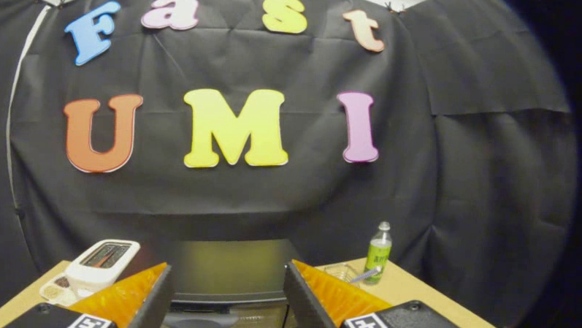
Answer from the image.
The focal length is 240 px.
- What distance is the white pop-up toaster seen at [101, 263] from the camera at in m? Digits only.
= 0.332
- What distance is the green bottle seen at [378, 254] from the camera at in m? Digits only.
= 0.573
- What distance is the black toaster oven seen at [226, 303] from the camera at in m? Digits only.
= 0.262
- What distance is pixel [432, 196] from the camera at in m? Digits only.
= 0.978
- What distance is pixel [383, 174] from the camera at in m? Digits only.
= 0.951
